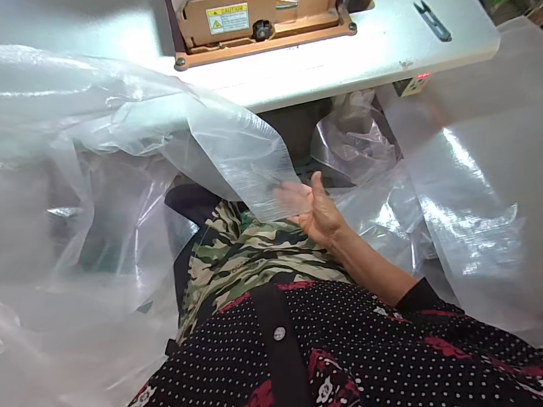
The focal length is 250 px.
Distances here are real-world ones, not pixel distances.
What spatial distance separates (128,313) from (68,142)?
0.343 metres

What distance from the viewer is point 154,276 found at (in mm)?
770

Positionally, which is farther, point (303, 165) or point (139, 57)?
point (303, 165)

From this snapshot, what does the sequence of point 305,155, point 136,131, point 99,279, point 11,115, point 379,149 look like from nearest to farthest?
point 11,115
point 136,131
point 99,279
point 379,149
point 305,155

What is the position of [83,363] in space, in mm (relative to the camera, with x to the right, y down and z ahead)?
(-314, 268, 440)

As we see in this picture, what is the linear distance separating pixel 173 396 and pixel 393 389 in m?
0.174

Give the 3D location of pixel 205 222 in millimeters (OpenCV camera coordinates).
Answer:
(-148, 43, 578)

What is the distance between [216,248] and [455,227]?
569mm

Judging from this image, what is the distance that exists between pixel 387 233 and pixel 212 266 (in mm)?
598

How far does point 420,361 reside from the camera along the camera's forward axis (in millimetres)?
194

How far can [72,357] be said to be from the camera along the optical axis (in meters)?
0.430

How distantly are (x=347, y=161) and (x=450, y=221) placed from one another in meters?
0.350

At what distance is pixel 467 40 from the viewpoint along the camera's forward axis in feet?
1.437

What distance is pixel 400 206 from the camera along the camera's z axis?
795 mm

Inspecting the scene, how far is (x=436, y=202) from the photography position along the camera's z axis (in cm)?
66.1

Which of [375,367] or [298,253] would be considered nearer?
[375,367]

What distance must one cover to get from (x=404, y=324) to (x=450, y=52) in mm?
475

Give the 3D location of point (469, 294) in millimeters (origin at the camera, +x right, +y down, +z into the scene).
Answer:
(451, 207, 563)

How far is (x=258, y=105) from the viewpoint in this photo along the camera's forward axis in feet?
1.411

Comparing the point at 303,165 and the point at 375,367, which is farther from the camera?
the point at 303,165

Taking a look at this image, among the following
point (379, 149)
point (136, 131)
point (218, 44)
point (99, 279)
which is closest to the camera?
point (136, 131)

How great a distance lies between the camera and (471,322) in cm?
25.2

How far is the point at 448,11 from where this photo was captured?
464 millimetres
